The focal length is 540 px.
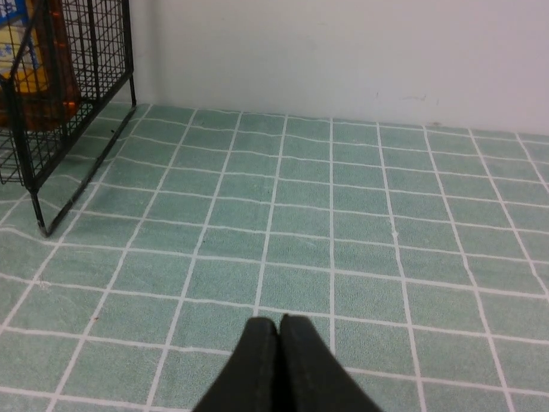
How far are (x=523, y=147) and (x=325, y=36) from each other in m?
0.227

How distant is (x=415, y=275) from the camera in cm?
37.7

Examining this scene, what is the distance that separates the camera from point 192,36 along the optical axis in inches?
21.90

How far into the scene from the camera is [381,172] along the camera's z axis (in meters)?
0.497

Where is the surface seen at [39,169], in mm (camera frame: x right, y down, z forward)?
(-177, -28, 407)

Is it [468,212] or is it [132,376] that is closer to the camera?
[132,376]

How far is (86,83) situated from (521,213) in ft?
1.294

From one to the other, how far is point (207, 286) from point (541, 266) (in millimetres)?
238

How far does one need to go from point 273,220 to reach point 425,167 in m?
0.171

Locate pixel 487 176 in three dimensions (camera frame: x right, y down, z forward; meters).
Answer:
(0.193, -0.027, 0.499)

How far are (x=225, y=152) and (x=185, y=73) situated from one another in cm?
12.0

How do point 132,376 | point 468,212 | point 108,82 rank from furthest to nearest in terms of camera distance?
point 108,82 → point 468,212 → point 132,376

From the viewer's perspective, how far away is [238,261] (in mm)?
379

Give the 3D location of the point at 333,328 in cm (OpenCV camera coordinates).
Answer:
(3.6, 7.5, 33.0)

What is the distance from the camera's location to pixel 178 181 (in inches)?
18.36

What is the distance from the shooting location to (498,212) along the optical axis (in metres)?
0.450

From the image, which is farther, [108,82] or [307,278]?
[108,82]

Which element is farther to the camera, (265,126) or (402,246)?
(265,126)

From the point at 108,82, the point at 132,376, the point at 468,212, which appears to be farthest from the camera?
the point at 108,82

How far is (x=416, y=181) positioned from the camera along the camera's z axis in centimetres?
48.7

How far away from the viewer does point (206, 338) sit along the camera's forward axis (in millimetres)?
315

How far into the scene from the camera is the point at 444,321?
340 millimetres

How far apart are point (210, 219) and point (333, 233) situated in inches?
3.77
